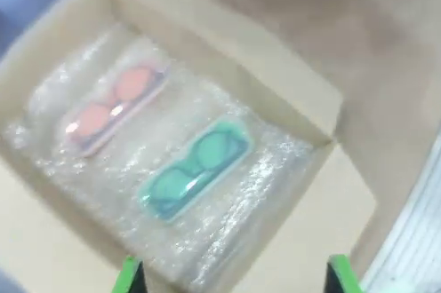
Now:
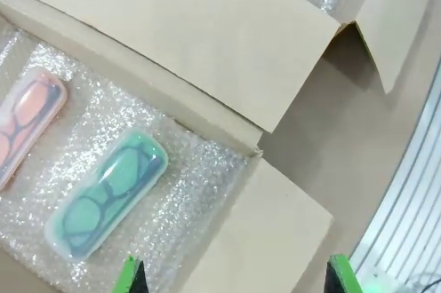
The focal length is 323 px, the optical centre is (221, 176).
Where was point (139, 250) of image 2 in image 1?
[216, 222]
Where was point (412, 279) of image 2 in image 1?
[423, 285]
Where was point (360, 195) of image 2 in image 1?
[391, 193]
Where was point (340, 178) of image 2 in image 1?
[376, 178]
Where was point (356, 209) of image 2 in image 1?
[387, 204]
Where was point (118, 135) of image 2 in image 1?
[210, 120]
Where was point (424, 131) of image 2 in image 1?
[435, 158]
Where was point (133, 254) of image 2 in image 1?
[210, 222]
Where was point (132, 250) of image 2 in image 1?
[210, 219]
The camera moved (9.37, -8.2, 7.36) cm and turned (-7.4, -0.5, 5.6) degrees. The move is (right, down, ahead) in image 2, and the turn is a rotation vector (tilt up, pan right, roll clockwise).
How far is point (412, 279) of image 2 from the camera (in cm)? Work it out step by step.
In image 1: (423, 285)
Lens distortion: too large to triangulate
Depth by eye ≈ 53.3 cm
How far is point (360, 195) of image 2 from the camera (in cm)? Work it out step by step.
In image 1: (391, 193)
Lens distortion: too large to triangulate
Depth by eye ≈ 37.8 cm
